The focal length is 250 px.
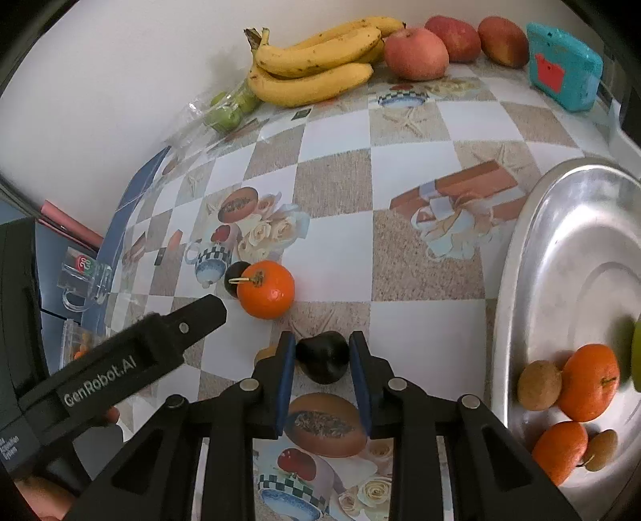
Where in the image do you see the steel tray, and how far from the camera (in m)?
(521,257), 0.081 m

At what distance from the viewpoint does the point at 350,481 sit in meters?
0.10

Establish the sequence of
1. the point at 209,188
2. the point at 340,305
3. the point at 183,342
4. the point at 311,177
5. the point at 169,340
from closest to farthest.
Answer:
1. the point at 169,340
2. the point at 183,342
3. the point at 340,305
4. the point at 311,177
5. the point at 209,188

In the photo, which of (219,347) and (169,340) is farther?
(219,347)

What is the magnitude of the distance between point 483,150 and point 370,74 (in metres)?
0.16

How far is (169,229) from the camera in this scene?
0.27m

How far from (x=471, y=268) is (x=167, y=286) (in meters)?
0.28

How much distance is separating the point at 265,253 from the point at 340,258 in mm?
62

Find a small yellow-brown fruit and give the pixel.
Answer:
(265, 354)

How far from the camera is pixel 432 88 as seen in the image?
6.88 inches

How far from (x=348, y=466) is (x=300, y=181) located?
0.678 feet

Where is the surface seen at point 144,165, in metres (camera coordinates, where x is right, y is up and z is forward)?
(-0.502, 0.316, 0.518)

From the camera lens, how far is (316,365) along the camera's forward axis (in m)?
0.12

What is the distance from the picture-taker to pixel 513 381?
0.08m

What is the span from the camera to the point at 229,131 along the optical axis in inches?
12.14

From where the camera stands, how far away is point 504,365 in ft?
0.23

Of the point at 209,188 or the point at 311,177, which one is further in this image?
the point at 209,188

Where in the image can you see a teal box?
[563, 78]

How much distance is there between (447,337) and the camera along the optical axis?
0.372 feet

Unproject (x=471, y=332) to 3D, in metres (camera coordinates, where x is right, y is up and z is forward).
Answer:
(0.080, -0.029, 0.109)
